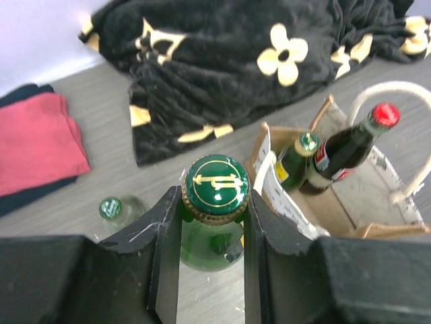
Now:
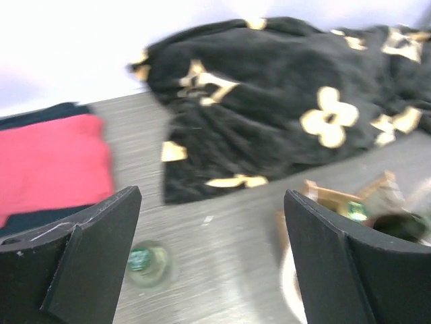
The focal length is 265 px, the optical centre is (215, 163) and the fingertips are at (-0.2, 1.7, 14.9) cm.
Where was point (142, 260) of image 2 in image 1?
[112, 209]
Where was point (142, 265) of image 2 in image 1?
[112, 214]
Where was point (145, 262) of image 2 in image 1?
[116, 210]
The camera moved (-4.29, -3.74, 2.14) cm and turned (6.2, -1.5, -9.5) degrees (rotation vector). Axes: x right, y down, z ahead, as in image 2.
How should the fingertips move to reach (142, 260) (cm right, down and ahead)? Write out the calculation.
In image 1: (112, 209)
Lens distortion: small
With the camera's turn undone = (112, 209) rotated by (-6.2, 1.5, 9.5) degrees = (109, 221)
Parallax in y = 221 − 260 = -39 px
Pixels from centre = 221 − 163 = 58 px
Depth = (focal length × move down − pixels from centre × move ahead) ÷ parallax = (265 × (-3.74) − 58 × 2.14) ÷ (-39) = (-991.1 − 124.12) ÷ (-39) = -1115.22 ÷ (-39) = 28.6 cm
Right of the camera = (x − centre x) × depth ÷ focal length = (142 − 215) × 28.6 ÷ 265 = -7.9 cm
Down from the camera = (y − centre y) × depth ÷ focal length = (260 − 163) × 28.6 ÷ 265 = 10.5 cm
Offset = (right, down, depth) − fingertips = (-7.9, 10.5, 28.6) − (-0.2, 1.7, 14.9) = (-7.7, 8.8, 13.7) cm
Between the fingers? no
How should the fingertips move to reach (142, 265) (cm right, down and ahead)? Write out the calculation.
In image 1: (112, 214)
Lens distortion: small
With the camera's turn undone = (112, 214) rotated by (-6.2, 1.5, 9.5) degrees = (108, 226)
Parallax in y = 226 − 265 = -39 px
Pixels from centre = 226 − 163 = 63 px
Depth = (focal length × move down − pixels from centre × move ahead) ÷ parallax = (265 × (-3.74) − 63 × 2.14) ÷ (-39) = (-991.1 − 134.82) ÷ (-39) = -1125.92 ÷ (-39) = 28.9 cm
Right of the camera ≈ -8.1 cm
Down from the camera ≈ 11.3 cm
Offset = (right, down, depth) − fingertips = (-8.1, 11.3, 28.9) − (-0.2, 1.7, 14.9) = (-7.9, 9.6, 14.0) cm
Between the fingers? no
